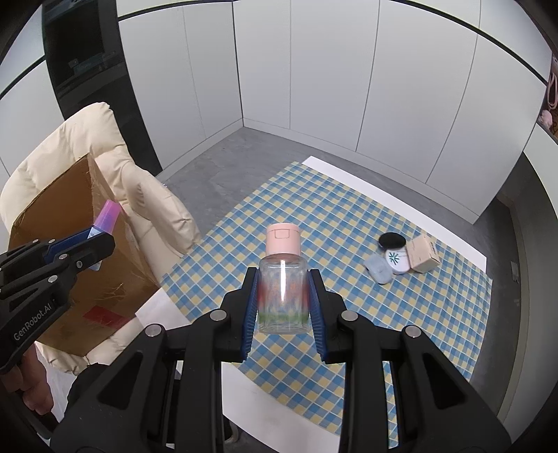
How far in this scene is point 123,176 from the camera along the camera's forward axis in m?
0.446

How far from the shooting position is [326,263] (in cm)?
35.6

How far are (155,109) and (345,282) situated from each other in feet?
3.895

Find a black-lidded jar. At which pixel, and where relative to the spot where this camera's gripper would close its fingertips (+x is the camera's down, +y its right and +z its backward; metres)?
(392,241), offset (0.003, 0.207, -0.230)

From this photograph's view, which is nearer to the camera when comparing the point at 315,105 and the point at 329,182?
the point at 329,182

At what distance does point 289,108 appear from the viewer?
4.077 ft

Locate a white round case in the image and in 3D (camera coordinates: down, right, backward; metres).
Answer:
(397, 261), at (0.073, 0.208, -0.334)

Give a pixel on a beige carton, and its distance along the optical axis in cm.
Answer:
[423, 258], 29.8 cm

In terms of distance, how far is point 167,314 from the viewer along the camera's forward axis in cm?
29.6

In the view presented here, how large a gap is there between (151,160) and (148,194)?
86.8 centimetres

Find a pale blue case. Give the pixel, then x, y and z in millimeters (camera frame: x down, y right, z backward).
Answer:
(377, 270), at (85, 165, -330)

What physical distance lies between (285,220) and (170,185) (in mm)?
1047

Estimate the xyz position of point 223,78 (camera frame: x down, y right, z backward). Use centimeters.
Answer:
(-94.1, -37.5, -116.4)

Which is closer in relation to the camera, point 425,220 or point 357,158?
point 425,220

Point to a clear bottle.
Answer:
(283, 296)

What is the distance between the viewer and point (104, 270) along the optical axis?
225mm

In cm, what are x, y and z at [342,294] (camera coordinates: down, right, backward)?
(12.1, 10.0, -32.0)

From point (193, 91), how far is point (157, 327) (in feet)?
4.430

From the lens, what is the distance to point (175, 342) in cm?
6.3

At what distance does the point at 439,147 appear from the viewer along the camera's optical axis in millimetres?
840

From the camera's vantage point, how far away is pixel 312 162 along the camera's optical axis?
53.0 centimetres

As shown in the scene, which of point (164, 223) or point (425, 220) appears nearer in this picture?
point (164, 223)
